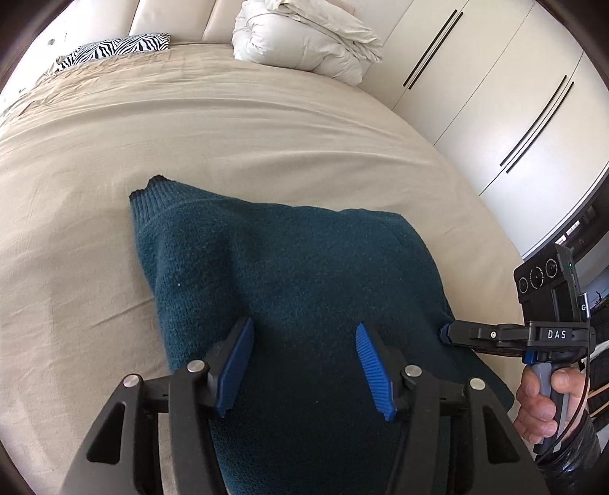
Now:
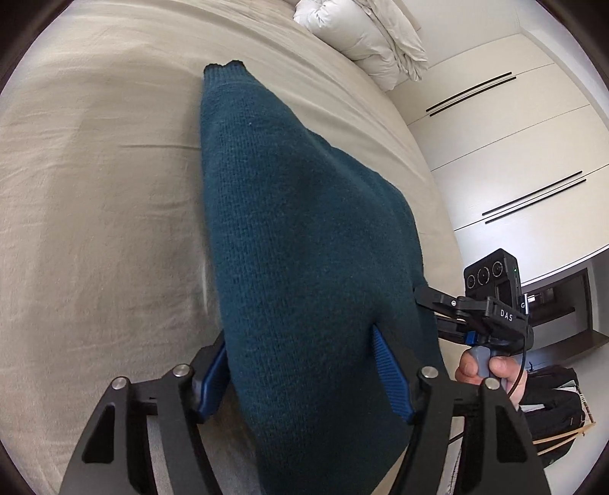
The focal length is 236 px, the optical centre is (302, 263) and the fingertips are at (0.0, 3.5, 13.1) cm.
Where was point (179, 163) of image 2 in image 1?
[145, 323]
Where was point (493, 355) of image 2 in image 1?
[555, 368]
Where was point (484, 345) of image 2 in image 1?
[545, 362]
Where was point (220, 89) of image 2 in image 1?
[146, 234]
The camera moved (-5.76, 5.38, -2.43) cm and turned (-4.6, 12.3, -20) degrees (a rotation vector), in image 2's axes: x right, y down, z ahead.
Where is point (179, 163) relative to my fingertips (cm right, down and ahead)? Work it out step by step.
Same point in image 1: (145, 323)
Lens distortion: too large to triangulate
Estimated depth: about 13.0 cm
Right of the camera: about -8.1 cm
Down from the camera: about -6.6 cm
From the fingertips = (right, down, depth) - fingertips = (-8.1, -6.6, 13.0) - (0.0, 3.5, 13.1) = (-8.1, -10.1, -0.1) cm
If I closed now, would that point be between the fingertips? no
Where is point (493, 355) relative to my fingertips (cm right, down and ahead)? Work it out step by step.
Same point in image 1: (555, 368)
Lens distortion: too large to triangulate
Estimated depth: about 17.3 cm
Right of the camera: about 20.0 cm
Down from the camera: about 9.6 cm
From the fingertips = (right, down, depth) - fingertips = (20.0, 9.6, 17.3) - (0.0, 3.5, 13.1) = (20.0, 6.1, 4.2) cm
If I closed now, would that point be between the fingertips? no
